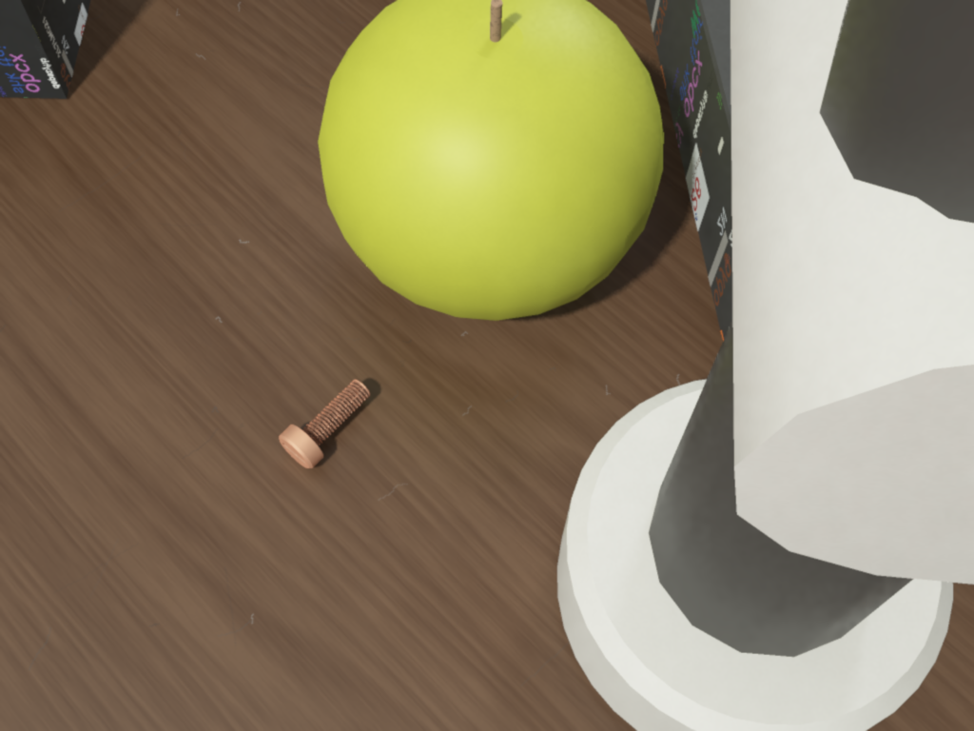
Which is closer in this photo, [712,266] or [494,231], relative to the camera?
[494,231]

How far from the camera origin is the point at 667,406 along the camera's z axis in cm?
25.0

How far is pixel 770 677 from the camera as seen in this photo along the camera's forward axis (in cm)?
22.3

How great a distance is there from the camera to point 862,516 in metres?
0.13

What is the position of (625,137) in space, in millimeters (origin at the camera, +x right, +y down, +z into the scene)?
(31, -51, 248)

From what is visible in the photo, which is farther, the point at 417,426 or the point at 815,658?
the point at 417,426

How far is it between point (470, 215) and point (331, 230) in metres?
0.08

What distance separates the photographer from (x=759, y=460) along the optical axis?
4.55 inches

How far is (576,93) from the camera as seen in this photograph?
24.2 cm

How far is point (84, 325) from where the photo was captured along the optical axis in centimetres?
29.7

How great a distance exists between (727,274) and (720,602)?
10.6 cm

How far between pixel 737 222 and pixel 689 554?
0.309 feet

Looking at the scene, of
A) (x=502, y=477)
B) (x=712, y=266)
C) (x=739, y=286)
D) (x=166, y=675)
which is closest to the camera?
(x=739, y=286)

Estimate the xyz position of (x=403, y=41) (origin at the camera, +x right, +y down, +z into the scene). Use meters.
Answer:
(-0.018, -0.072, 0.247)

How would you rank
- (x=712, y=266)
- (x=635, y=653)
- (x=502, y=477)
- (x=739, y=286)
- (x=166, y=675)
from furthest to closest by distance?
(x=712, y=266) > (x=502, y=477) > (x=166, y=675) > (x=635, y=653) > (x=739, y=286)

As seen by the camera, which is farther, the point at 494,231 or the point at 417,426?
the point at 417,426

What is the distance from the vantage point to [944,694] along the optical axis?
0.26 m

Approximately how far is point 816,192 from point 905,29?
2.4 centimetres

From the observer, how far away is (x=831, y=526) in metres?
0.13

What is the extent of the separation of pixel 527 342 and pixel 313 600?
0.285 feet

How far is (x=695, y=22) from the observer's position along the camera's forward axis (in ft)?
0.98

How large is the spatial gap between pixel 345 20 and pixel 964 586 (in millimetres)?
240

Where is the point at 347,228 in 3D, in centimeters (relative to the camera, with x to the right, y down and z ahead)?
(-3.3, -3.2, 26.5)
